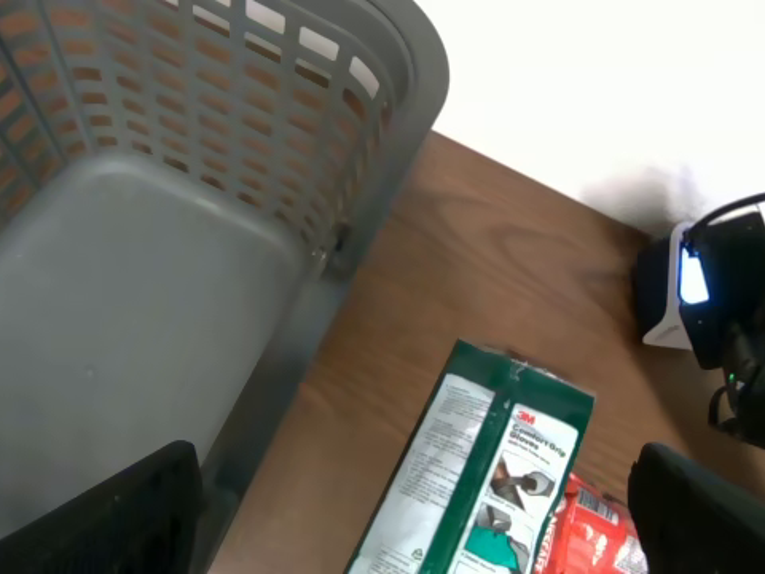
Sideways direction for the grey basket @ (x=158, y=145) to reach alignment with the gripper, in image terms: right.
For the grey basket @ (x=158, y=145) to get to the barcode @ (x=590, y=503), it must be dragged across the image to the right.
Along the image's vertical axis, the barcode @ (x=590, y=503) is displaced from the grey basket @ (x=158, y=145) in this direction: down.
